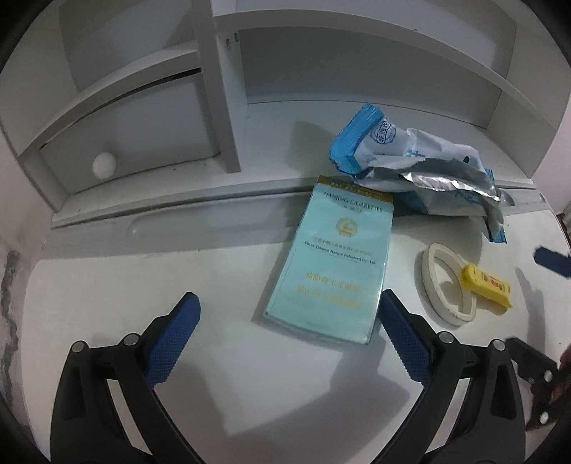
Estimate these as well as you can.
more distant of the point at (x=211, y=323) / the point at (x=169, y=132): point at (x=169, y=132)
crumpled blue-and-white foil-lined snack wrapper pixel: (x=421, y=168)
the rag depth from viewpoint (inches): Not found.
camera range to the point at (x=213, y=303) (inches): 4.5
small knobbed drawer pixel: (x=118, y=132)
